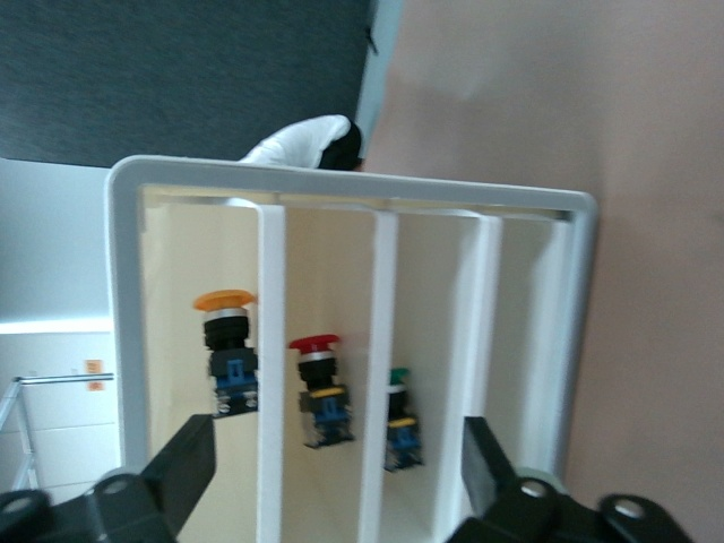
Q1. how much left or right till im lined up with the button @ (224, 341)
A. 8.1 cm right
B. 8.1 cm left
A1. B

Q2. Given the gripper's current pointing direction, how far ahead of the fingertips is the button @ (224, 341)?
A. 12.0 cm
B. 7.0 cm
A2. A

